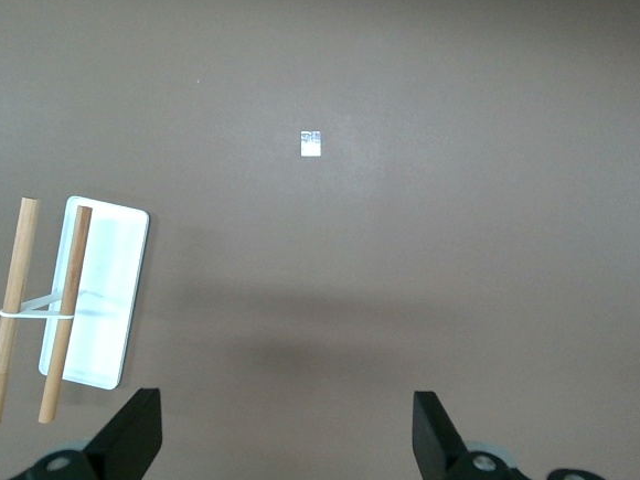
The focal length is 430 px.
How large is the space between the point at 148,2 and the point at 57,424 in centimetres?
56.0

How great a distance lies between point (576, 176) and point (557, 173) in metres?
0.024

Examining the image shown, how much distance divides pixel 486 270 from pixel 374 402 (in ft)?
0.725

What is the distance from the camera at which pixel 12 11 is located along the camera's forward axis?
0.530 m

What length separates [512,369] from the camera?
0.549m

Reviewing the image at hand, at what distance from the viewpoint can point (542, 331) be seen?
1.789 ft

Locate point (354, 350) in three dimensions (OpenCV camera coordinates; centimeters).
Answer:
(4.5, 14.2, 55.1)

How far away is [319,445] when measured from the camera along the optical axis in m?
0.560

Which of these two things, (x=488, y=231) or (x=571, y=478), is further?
(x=488, y=231)

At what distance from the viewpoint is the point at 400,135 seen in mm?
533

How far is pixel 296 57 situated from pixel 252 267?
0.880ft

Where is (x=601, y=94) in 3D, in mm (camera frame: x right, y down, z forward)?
(348, -180, 525)

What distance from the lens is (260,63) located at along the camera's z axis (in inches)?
20.85

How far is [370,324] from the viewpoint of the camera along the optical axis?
54.8 cm

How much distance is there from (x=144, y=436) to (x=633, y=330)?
61.3cm

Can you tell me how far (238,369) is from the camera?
21.83 inches

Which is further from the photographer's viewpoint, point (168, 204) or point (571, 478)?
point (168, 204)

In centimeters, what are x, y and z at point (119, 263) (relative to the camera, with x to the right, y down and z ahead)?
(-25.7, 3.0, 54.4)

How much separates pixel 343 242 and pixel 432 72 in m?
0.237

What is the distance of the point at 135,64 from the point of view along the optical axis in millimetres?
532
